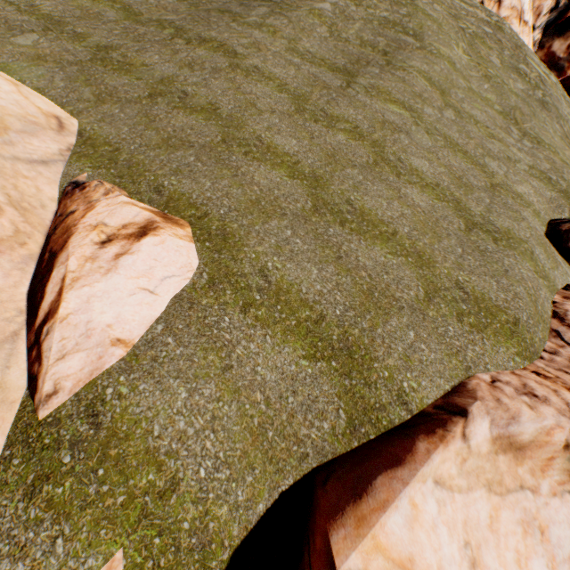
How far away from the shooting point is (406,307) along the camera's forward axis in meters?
5.45

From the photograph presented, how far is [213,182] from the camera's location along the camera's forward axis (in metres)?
6.25

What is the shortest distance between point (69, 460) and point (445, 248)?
768cm

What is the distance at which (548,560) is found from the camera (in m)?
3.52

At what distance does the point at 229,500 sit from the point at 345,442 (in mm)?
1664

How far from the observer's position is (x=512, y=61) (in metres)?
16.8

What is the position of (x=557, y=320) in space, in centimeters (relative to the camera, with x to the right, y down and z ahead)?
(633, 82, 661)

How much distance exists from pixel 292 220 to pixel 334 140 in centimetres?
390

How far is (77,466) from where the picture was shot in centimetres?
305

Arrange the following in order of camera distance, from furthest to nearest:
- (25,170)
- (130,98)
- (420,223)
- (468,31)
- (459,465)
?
(468,31), (130,98), (420,223), (25,170), (459,465)

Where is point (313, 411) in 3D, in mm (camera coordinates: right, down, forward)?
(408, 1831, 4141)

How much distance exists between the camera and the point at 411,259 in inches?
245

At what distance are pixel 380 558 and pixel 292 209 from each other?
561 centimetres

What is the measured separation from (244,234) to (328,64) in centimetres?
985

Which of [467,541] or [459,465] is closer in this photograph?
[467,541]

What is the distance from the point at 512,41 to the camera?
17906 mm

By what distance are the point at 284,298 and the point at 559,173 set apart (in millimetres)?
13935

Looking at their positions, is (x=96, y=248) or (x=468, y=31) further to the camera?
(x=468, y=31)

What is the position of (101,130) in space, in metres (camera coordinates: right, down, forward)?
(-4.52, -3.81, 7.03)

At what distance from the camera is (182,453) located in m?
3.39

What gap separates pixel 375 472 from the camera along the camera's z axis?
3.42m

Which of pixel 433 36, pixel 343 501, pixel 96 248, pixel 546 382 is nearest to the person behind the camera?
pixel 343 501

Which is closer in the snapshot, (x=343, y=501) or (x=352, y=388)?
(x=343, y=501)
